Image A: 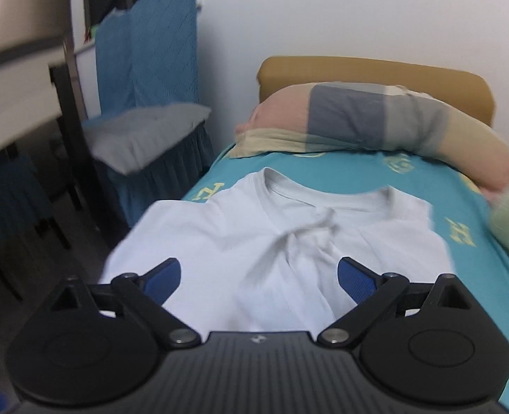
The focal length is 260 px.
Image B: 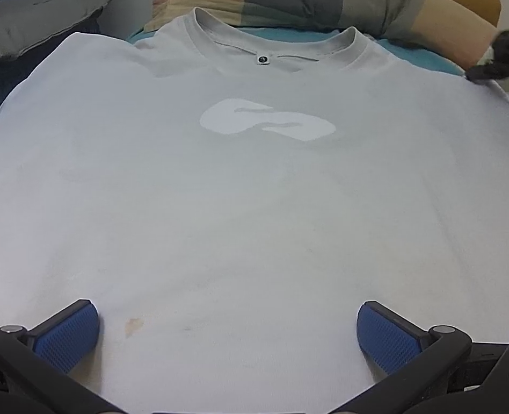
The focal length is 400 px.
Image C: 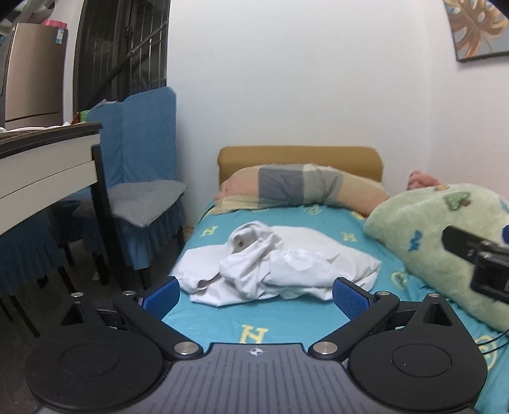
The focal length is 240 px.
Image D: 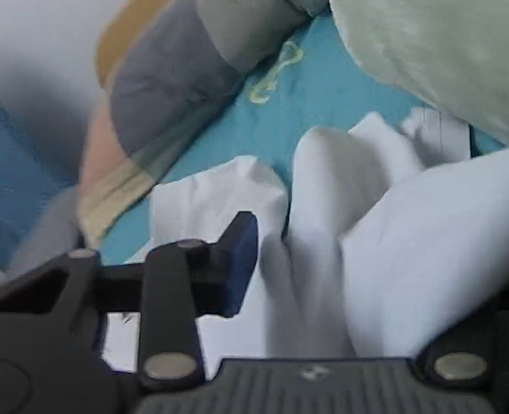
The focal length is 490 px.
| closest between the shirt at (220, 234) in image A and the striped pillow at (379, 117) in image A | The shirt |
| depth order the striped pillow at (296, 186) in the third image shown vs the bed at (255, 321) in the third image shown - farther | The striped pillow |
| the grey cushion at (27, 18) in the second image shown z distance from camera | 65 cm |
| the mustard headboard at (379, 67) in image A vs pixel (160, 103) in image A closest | The mustard headboard at (379, 67) in image A |
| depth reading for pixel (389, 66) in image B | 41 cm |
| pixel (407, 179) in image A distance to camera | 41 cm |
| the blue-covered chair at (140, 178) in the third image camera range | 114 cm |
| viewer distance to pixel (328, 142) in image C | 119 cm |
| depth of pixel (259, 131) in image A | 52 cm |
